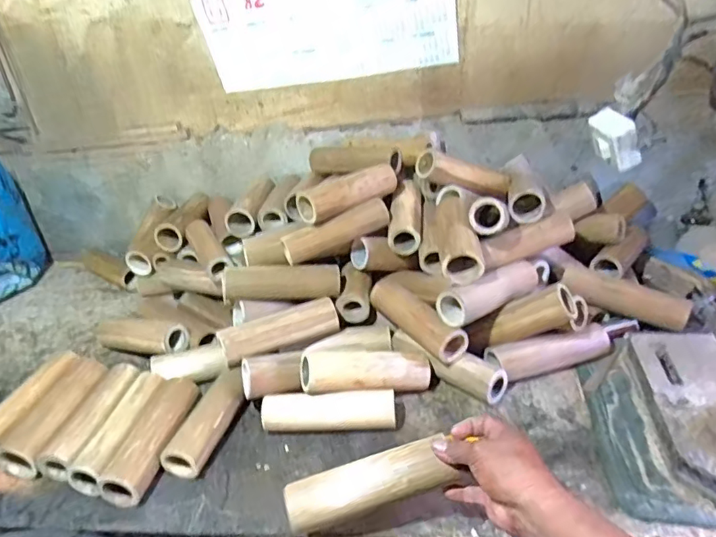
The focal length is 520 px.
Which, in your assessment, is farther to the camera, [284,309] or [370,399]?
[284,309]

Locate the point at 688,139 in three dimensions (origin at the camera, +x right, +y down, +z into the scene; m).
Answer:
(0.613, -0.238, 0.986)

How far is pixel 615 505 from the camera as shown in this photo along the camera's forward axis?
579 millimetres

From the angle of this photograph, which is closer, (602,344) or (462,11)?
(602,344)

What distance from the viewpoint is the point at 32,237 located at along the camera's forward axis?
3.783 feet

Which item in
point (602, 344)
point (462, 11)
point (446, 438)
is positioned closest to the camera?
point (446, 438)

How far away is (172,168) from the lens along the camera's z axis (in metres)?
1.14

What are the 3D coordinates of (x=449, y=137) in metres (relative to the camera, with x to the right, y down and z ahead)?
(0.186, -0.265, 1.070)

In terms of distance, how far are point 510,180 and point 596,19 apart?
29.9 centimetres

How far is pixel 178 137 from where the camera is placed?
3.744 ft

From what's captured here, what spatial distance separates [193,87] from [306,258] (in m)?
0.51

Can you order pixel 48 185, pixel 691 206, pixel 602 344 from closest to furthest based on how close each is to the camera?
1. pixel 602 344
2. pixel 691 206
3. pixel 48 185

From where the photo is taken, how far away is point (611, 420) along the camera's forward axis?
2.275 ft

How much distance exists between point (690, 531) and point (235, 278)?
646mm

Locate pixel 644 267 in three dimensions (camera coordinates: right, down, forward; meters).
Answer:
(0.539, -0.002, 1.000)

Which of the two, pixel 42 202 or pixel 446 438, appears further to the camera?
pixel 42 202

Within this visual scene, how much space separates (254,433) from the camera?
72.5 cm

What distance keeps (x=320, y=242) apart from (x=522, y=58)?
512 millimetres

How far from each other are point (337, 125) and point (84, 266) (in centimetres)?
68.0

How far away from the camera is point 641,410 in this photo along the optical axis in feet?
2.27

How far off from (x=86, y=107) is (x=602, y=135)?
107.4cm

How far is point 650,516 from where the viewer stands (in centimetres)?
55.6

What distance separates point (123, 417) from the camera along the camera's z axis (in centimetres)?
71.3
